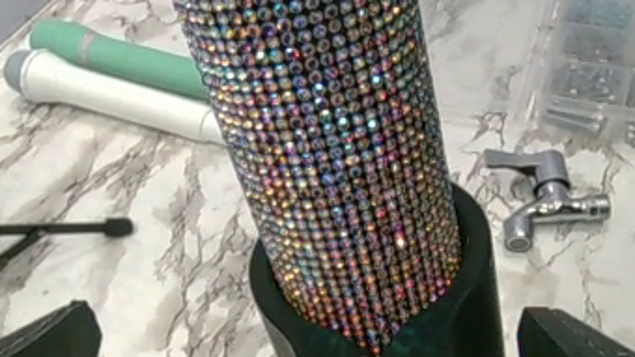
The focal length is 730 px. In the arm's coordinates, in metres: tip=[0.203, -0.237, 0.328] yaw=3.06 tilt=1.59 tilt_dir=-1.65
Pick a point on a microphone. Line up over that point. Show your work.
Microphone: at (310, 116)
Spot straight below the gripper: (311, 329)
Offset right in the picture ≈ 0.007 m
Offset up in the picture ≈ 0.003 m
Picture right, in the arm's axes = (cos(yaw), sin(yaw)) = (cos(3.06), sin(3.06)) = (-0.997, 0.082)
Picture up, in the arm's axes = (-sin(yaw), cos(yaw)) = (-0.082, -0.997)
Move = offset right * picture right + offset up * picture up = 0.007 * (-0.997, 0.082) + 0.003 * (-0.082, -0.997) = (-0.007, -0.002) m
Goal = tip + move = (0.203, -0.237) + (-0.007, -0.002) = (0.196, -0.239) m
Length of the move = sqrt((-0.007)^2 + (-0.002)^2) = 0.007 m
Lined up already (within 0.02 m)? 0.007 < 0.02, so yes
